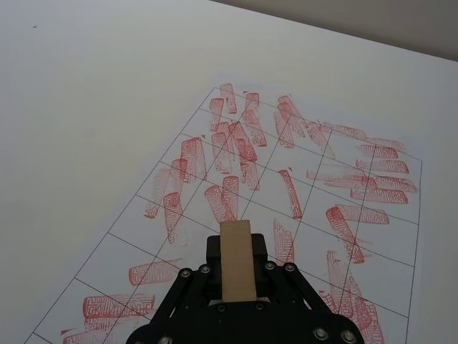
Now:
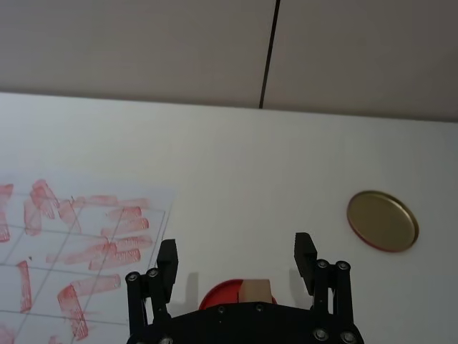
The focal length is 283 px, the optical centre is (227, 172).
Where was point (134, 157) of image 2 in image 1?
[376, 96]
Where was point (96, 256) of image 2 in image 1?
[356, 185]
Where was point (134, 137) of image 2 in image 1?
[371, 75]
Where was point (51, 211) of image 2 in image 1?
[300, 129]
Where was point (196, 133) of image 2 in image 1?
[441, 86]
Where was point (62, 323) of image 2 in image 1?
[336, 241]
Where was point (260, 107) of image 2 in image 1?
out of view
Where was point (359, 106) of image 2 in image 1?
out of view
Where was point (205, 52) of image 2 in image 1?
out of view
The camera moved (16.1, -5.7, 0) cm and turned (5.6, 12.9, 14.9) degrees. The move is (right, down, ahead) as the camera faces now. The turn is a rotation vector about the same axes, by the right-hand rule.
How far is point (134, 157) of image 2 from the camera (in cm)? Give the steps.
In image 1: (376, 96)
Lens distortion: small
Corrected for the turn = (376, 96) rotated by (-5.6, -12.9, -14.9) degrees = (282, 105)
Parallax in x = 282 - 134 = 148 px
Pixels from centre = 282 - 227 = 55 px
Depth = (focal length * move right - pixels from centre * move ahead) / parallax = (283 * 16.1 - 55 * 0) / 148 = (4556.3 - 0) / 148 = 4556.3 / 148 = 30.8 cm
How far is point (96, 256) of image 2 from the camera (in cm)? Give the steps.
In image 1: (356, 185)
Lens distortion: small
Corrected for the turn = (356, 185) rotated by (-5.6, -12.9, -14.9) degrees = (289, 187)
Parallax in x = 289 - 96 = 193 px
Pixels from centre = 289 - 227 = 62 px
Depth = (focal length * move right - pixels from centre * move ahead) / parallax = (283 * 16.1 - 62 * 0) / 193 = (4556.3 - 0) / 193 = 4556.3 / 193 = 23.6 cm
